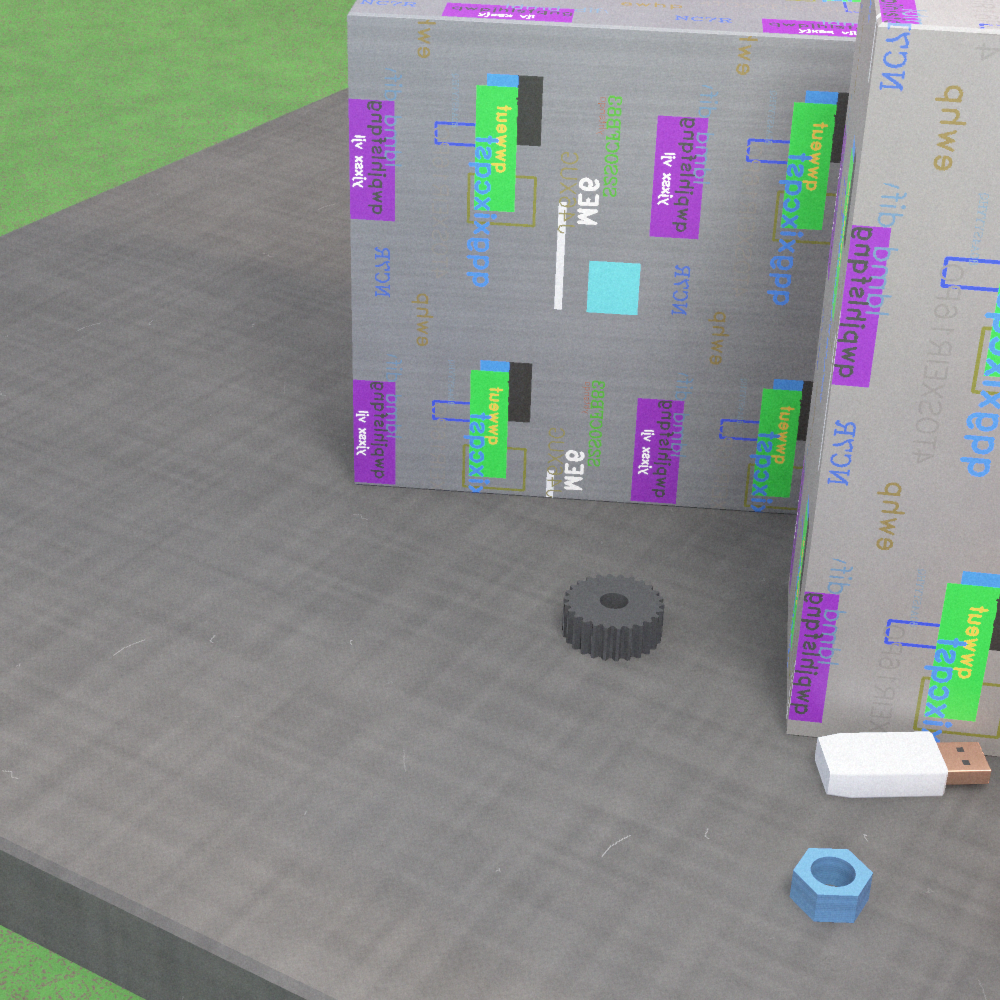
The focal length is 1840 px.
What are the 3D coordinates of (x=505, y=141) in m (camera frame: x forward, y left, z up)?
(0.532, -0.002, 0.104)

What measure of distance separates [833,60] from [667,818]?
8.48 inches

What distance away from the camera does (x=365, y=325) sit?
0.56m

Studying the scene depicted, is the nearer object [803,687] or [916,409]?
[916,409]

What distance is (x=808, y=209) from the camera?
0.53 m

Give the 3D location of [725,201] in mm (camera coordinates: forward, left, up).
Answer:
(534, -66, 87)

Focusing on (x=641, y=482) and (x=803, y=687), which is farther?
(x=641, y=482)

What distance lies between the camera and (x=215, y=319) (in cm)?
70.2

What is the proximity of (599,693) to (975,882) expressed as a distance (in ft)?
0.37

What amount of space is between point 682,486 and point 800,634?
123 mm

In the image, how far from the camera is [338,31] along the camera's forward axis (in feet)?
10.63

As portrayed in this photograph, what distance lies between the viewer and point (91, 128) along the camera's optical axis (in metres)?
2.76

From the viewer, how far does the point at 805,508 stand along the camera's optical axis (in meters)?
0.49

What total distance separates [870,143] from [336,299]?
0.35 metres

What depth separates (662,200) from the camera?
1.759 feet

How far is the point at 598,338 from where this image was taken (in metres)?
0.56
